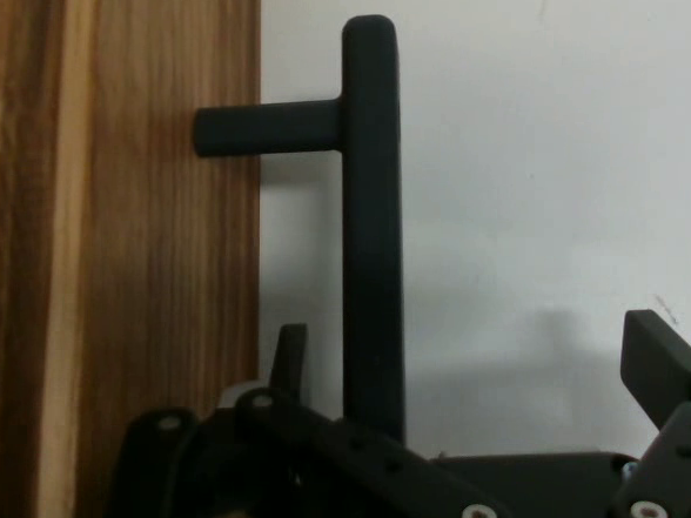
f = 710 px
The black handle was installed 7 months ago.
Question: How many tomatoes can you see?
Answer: There are no tomatoes in view.

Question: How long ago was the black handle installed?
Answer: The black handle was installed 7 months ago.

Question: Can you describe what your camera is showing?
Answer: A black bar handle with a post reaching toward a brown wood-grain surface stands out against a white surface, with your dark gripper at the bottom of the view.

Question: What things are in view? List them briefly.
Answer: Black bar handle, wood-grain surface, white surface, gripper fingers

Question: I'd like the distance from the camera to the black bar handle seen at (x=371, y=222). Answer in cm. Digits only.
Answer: 16.8

